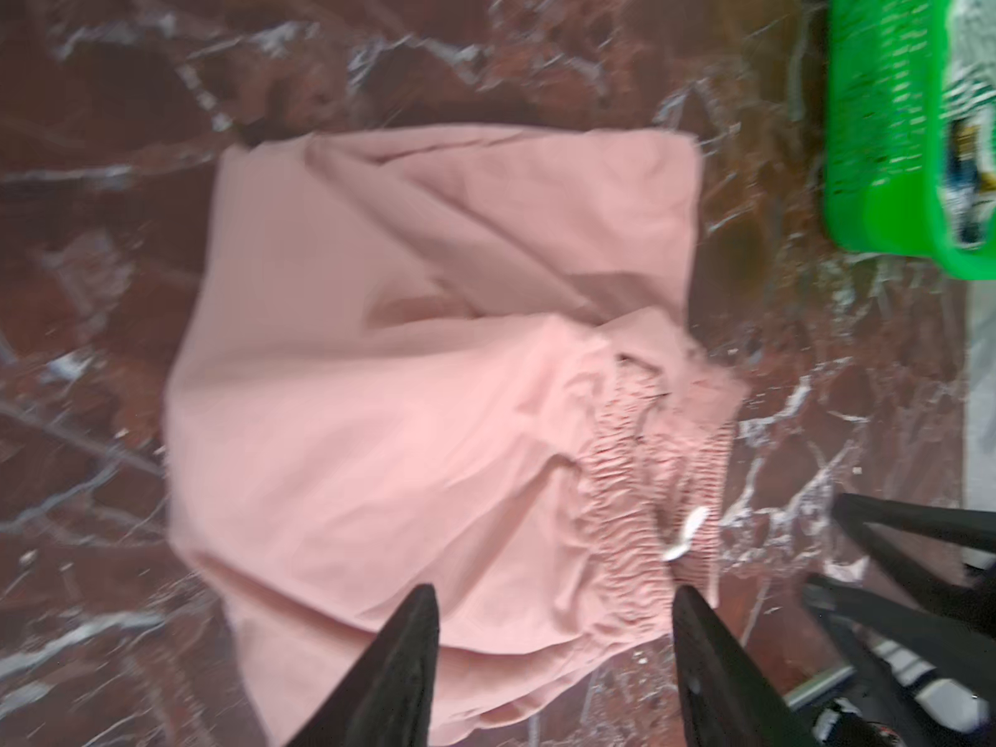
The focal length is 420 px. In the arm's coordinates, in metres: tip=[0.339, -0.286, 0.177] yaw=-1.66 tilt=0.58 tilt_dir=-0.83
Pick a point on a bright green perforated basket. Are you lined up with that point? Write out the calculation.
Bright green perforated basket: at (897, 213)
Going straight down, the gripper lands at: (457, 471)
Error right in the picture ≈ 0.303 m
Error up in the picture ≈ 0.146 m
Picture right, in the arm's axes = (cos(yaw), sin(yaw)) = (cos(-1.66), sin(-1.66)) = (-0.089, -0.996)
Picture up, in the arm's axes = (-sin(yaw), cos(yaw)) = (0.996, -0.089)
Move = error right · picture right + error up · picture up = 0.303 · (-0.089, -0.996) + 0.146 · (0.996, -0.089) = (0.118, -0.315) m
Target = tip + move = (0.339, -0.286) + (0.118, -0.315) = (0.457, -0.601) m
Distance to move = √(0.118² + (-0.315)²) = 0.336 m
Lined up (within 0.02 m)? 0.336 ≥ 0.02, so no
